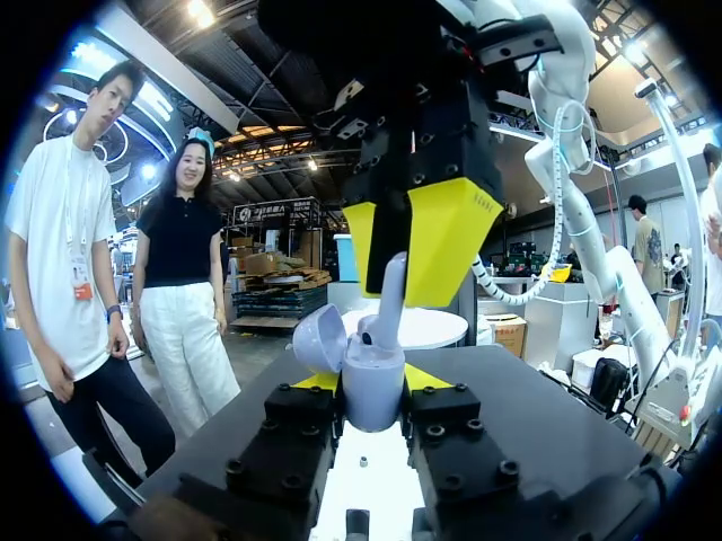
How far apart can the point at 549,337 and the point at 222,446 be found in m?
2.215

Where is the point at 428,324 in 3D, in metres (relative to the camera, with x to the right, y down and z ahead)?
(0.261, 0.224, 1.064)

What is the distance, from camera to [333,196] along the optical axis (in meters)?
6.163

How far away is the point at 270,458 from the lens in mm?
46

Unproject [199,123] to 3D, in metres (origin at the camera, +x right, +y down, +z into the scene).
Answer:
(-2.701, -2.387, 2.386)

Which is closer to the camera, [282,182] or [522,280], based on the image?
[522,280]

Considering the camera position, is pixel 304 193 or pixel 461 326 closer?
pixel 461 326

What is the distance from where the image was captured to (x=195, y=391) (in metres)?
0.639

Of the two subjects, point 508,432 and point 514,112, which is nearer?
point 508,432

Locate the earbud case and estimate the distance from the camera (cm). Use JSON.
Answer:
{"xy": [372, 389], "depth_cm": 7.8}

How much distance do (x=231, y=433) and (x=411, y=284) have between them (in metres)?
0.375

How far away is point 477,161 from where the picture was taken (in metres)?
0.054

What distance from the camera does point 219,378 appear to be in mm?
685

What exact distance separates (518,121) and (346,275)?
12.579 ft

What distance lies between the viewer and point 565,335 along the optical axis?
1.424m

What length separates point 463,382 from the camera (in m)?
0.460

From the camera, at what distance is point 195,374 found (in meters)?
0.632

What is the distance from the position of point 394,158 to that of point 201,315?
859mm
